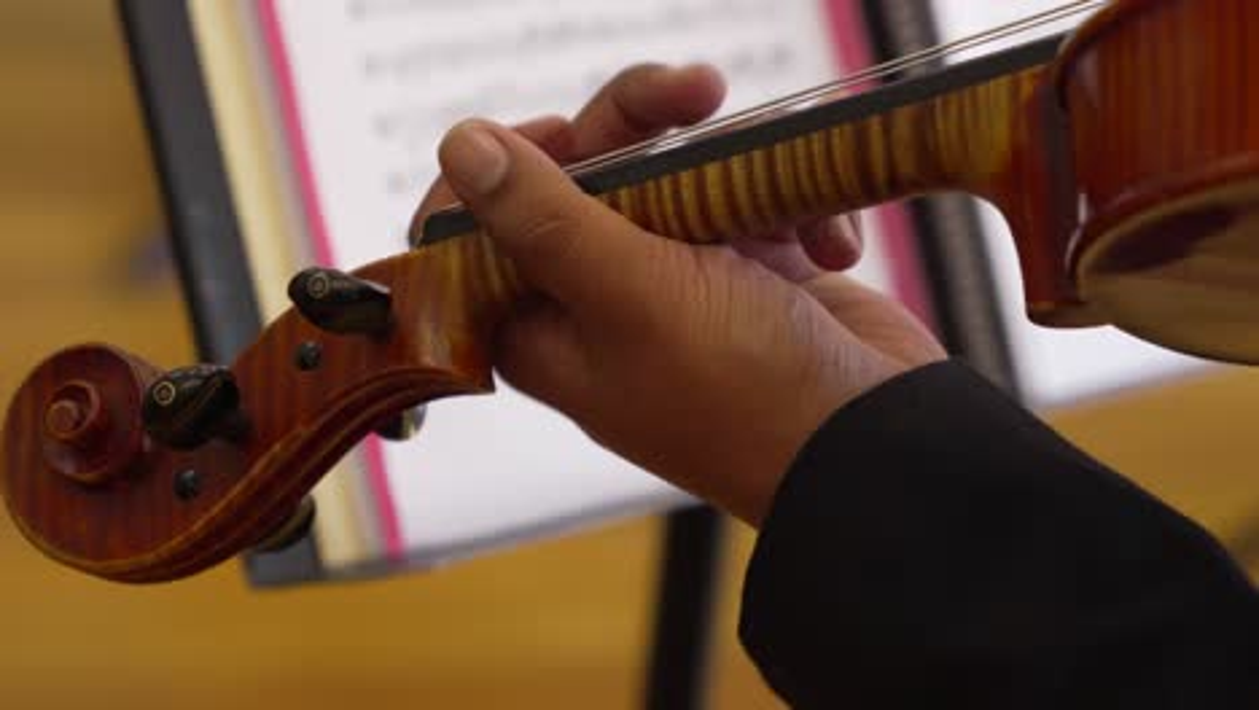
**Question:** please estimate depth for point (1209, 4)
Give it in cm. Leave out the unit.
**Answer:** 55.9

**Question:** please estimate depth for point (703, 423)
Give it in cm. Leave out the unit.
**Answer:** 64.4

**Question:** please estimate depth for the black tuning peg at (192, 407)
Give it in cm. Leave out the unit.
**Answer:** 63.1

**Question:** please estimate depth for the violin neck at (864, 162)
Give it in cm. Leave out the unit.
**Answer:** 62.7

**Question:** please estimate depth for point (351, 44)
Give it in cm. Leave out the unit.
**Answer:** 83.8

**Question:** please estimate depth for point (1211, 20)
Give it in cm. Leave out the unit.
**Answer:** 55.9

**Question:** What's the 3D distance the violin neck at (864, 162) to the black tuning peg at (192, 407), in cm? Leave out the unit.
**Answer:** 15.6

